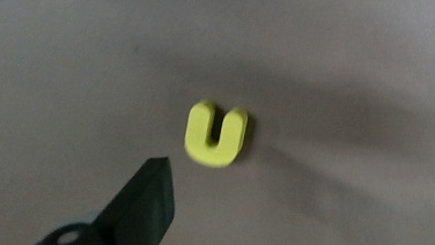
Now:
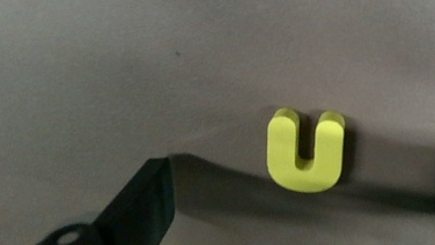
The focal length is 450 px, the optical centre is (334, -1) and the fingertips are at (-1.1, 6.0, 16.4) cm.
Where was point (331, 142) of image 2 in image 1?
[233, 131]
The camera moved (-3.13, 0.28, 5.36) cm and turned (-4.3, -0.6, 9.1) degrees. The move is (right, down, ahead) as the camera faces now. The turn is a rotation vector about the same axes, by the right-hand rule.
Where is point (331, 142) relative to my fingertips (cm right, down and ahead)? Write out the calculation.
Match in image 1: (233, 131)
Lens distortion: small
Without the rotation = (233, 131) rotated by (4.3, 0.6, -9.1) degrees = (259, 108)
Parallax in x = 259 − 331 = -72 px
Pixels from centre = 259 − 334 = -75 px
Depth = (focal length × move right − pixels from centre × move ahead) / parallax = (450 × (-3.13) − (-75) × 5.36) / (-72) = (-1408.5 − (-402)) / (-72) = -1006.5 / (-72) = 14.0 cm
Right of the camera = (x − centre x) × depth / focal length = (331 − 334) × 14.0 / 450 = -0.1 cm
Down from the camera = (y − centre y) × depth / focal length = (142 − (-1)) × 14.0 / 450 = 4.4 cm
Offset = (right, down, depth) − fingertips = (-0.1, 4.4, 14.0) − (-1.1, 6.0, 16.4) = (1.0, -1.6, -2.4) cm
Between the fingers? maybe
